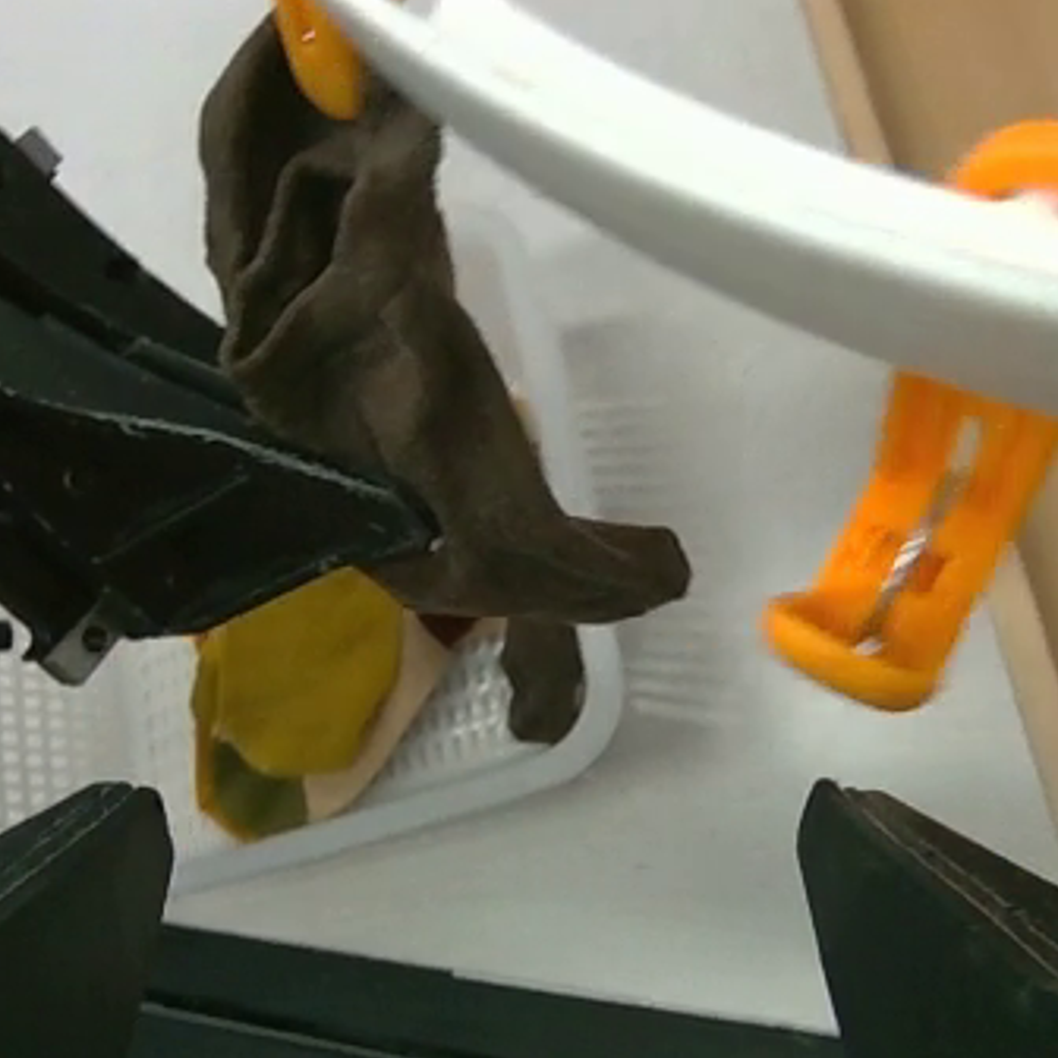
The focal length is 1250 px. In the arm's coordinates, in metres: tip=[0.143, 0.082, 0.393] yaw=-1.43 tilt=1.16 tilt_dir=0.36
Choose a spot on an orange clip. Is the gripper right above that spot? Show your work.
Orange clip: at (325, 67)
Spot straight below the gripper: (897, 897)
Gap right in the image: about -0.017 m
Gap up in the image: about 0.100 m
Image right, in the arm's axes = (cos(yaw), sin(yaw)) = (cos(-1.43), sin(-1.43)) = (0.140, -0.990)
Image up, in the arm's axes = (-sin(yaw), cos(yaw)) = (0.990, 0.140)
Move = gap right * image right + gap up * image up = -0.017 * (0.140, -0.990) + 0.100 * (0.990, 0.140) = (0.097, 0.031) m
Goal = tip + move = (0.143, 0.082) + (0.097, 0.031) = (0.240, 0.113) m
Distance to move = sqrt(0.097^2 + 0.031^2) = 0.102 m
Lined up (within 0.02 m)? 0.102 >= 0.02, so no
